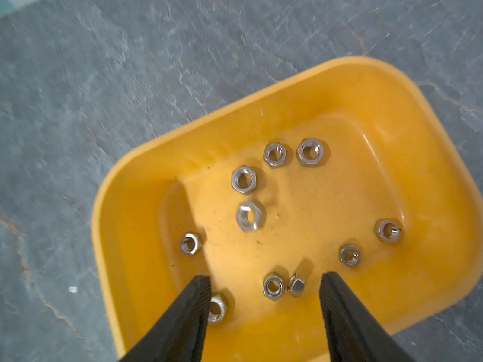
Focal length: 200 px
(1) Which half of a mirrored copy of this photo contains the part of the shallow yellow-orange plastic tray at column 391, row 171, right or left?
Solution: left
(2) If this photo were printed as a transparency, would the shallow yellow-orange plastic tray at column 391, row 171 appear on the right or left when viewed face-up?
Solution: right
